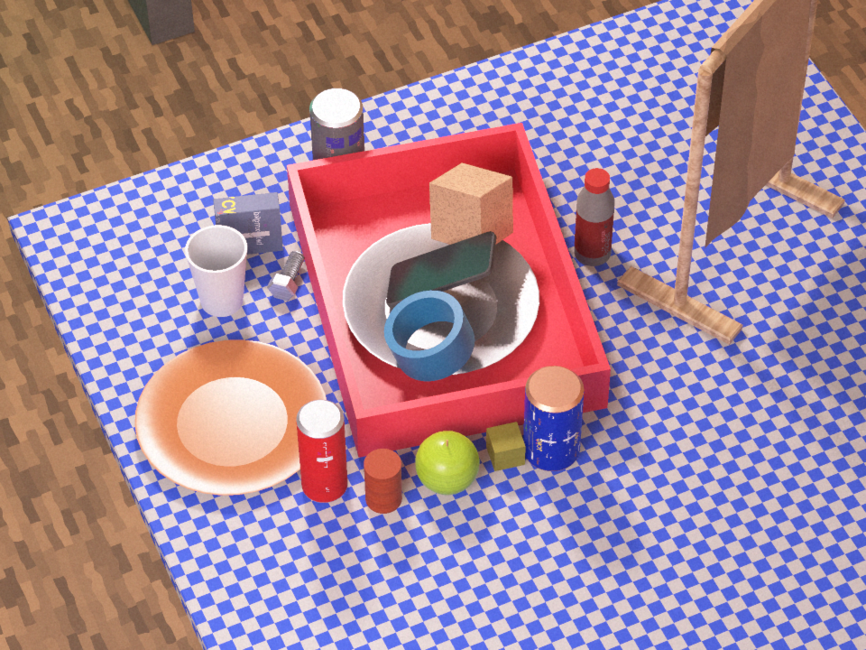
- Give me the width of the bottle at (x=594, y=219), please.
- Approx. 0.04 m
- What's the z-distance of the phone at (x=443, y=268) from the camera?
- Approx. 3.03 m
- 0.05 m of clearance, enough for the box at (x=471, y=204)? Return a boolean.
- False
